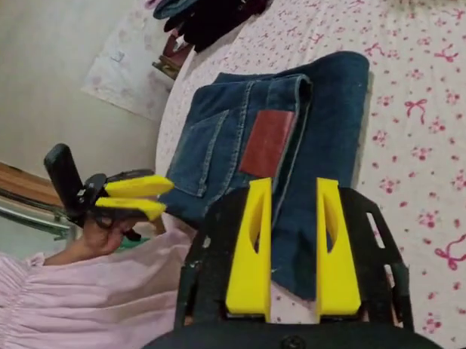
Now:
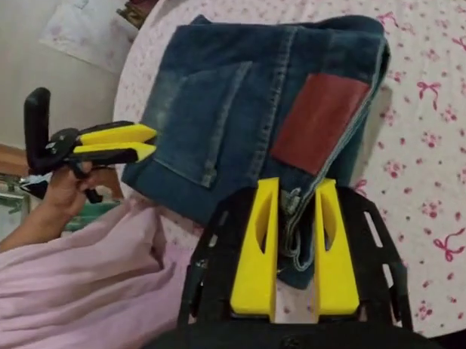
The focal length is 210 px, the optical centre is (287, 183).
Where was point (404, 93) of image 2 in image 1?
[393, 115]
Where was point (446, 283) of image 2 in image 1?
[453, 293]
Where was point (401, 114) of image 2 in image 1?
[391, 135]
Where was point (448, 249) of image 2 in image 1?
[451, 258]
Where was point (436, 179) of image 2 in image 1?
[430, 190]
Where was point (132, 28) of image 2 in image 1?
[168, 79]
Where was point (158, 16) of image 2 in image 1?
[189, 70]
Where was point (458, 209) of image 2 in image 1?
[456, 216]
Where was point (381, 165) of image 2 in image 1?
[376, 183]
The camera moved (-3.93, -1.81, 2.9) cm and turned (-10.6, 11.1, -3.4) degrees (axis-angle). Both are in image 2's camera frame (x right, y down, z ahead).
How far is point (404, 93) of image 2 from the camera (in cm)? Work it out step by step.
Same point in image 1: (393, 115)
Lens distortion: too large to triangulate
Depth ≈ 19.5 cm
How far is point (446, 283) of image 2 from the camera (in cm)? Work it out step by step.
Same point in image 1: (453, 293)
Lens distortion: too large to triangulate
Depth ≈ 15.6 cm
